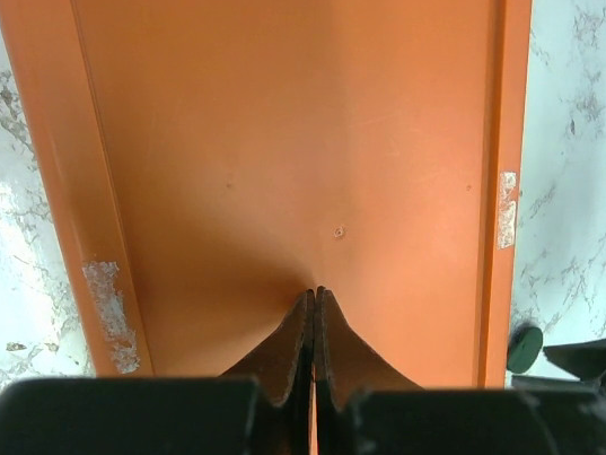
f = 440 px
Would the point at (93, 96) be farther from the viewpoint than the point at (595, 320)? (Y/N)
N

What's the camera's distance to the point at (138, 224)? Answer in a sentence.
The distance between the lens and the point at (138, 224) is 0.122 m.

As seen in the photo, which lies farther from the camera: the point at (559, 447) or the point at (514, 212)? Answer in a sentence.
When the point at (559, 447) and the point at (514, 212) are compared by camera distance, the farther is the point at (514, 212).

